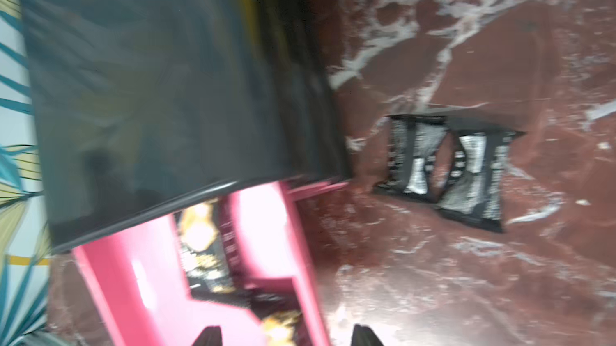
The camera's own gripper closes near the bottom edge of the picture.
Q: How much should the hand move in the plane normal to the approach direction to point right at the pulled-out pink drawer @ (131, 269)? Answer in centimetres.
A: Left: 12.8 centimetres, then down: 7.4 centimetres.
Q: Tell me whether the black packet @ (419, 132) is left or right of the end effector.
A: Right.
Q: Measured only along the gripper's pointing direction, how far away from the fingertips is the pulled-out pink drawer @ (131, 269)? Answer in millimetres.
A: 111 millimetres.
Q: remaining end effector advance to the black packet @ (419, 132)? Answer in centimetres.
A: 16.1 centimetres.
